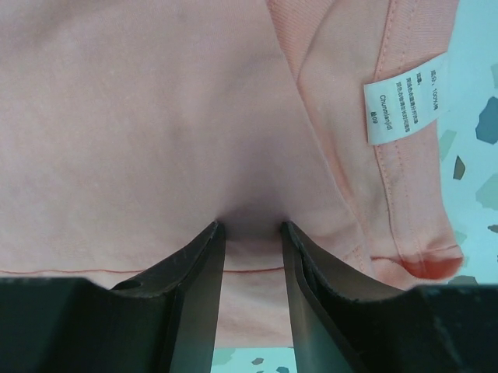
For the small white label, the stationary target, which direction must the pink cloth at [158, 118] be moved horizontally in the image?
Right.
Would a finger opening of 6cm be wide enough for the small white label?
Yep.
